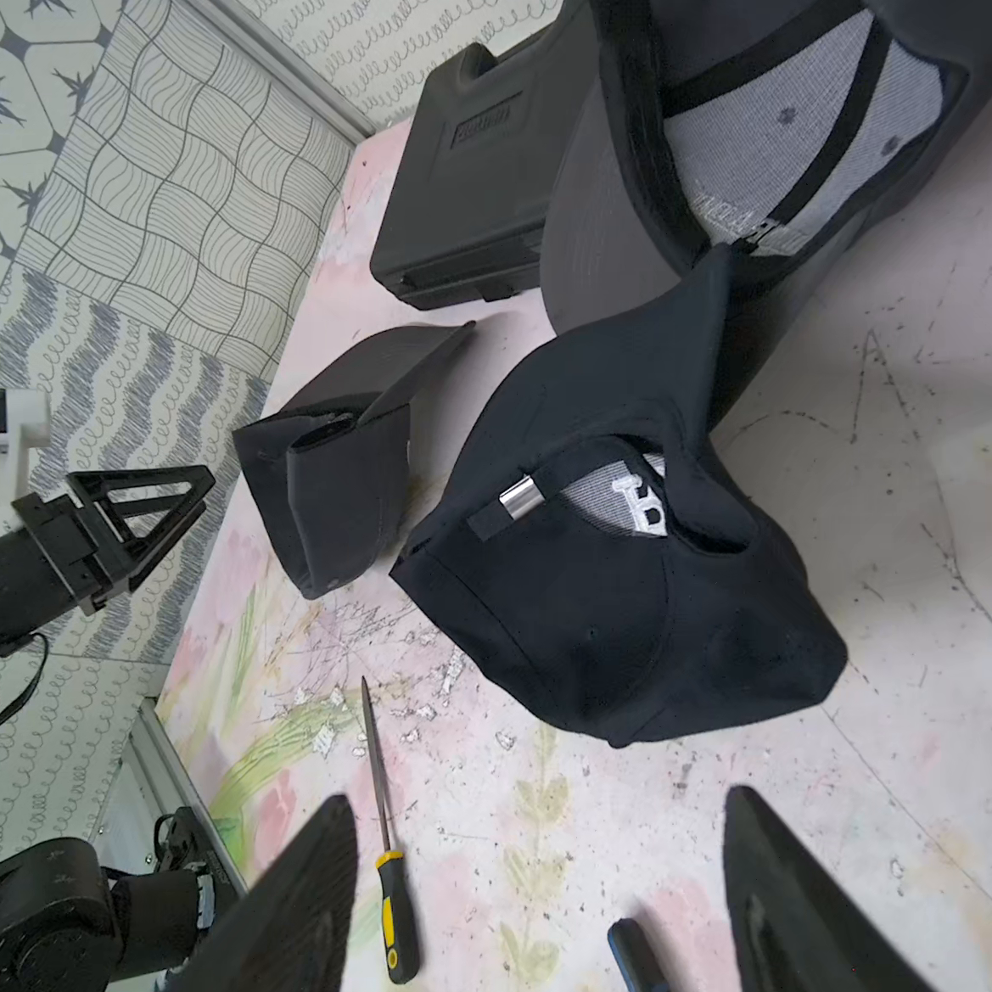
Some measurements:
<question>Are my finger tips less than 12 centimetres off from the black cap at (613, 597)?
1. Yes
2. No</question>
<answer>2</answer>
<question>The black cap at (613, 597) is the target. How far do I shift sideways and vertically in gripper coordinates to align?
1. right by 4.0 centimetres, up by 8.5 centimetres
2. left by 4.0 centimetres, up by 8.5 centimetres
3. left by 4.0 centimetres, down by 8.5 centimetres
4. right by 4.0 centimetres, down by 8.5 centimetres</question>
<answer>4</answer>
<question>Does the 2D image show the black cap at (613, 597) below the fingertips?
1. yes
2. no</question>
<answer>2</answer>
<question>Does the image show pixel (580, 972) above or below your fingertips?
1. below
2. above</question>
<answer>1</answer>
